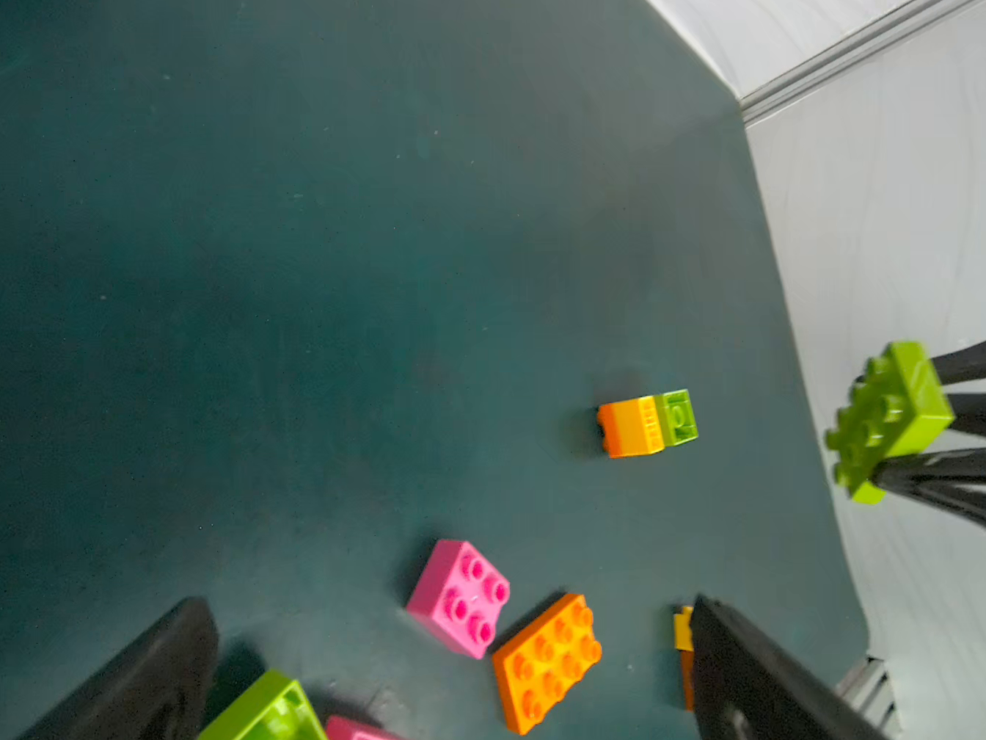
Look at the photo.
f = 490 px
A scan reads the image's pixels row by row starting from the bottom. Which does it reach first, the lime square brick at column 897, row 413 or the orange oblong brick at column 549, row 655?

The orange oblong brick

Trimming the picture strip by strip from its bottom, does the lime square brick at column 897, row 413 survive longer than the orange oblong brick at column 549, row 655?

Yes

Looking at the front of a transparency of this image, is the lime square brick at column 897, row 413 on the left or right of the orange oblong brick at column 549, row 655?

Right

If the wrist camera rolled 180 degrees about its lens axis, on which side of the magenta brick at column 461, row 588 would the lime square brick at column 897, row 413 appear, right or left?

Left

